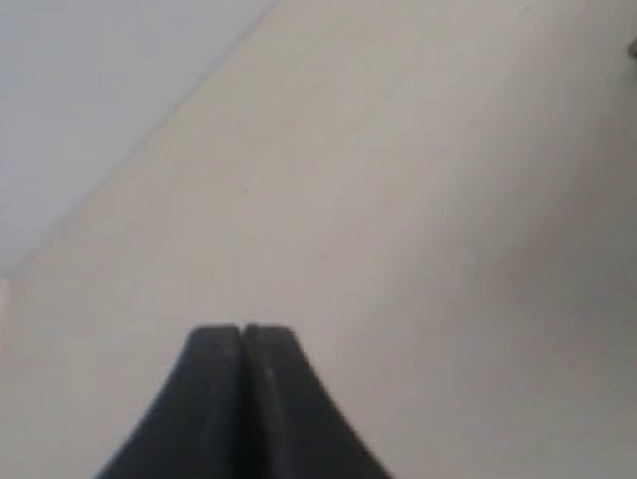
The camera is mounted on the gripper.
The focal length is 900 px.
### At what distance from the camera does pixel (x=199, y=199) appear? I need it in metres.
About 0.578 m.

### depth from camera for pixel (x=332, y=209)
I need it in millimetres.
About 468 mm.

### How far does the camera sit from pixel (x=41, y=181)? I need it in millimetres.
About 701 mm.

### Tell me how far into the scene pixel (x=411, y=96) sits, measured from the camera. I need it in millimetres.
About 470 mm.

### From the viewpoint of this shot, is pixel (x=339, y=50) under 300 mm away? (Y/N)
N.

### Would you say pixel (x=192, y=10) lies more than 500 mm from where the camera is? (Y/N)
Y.

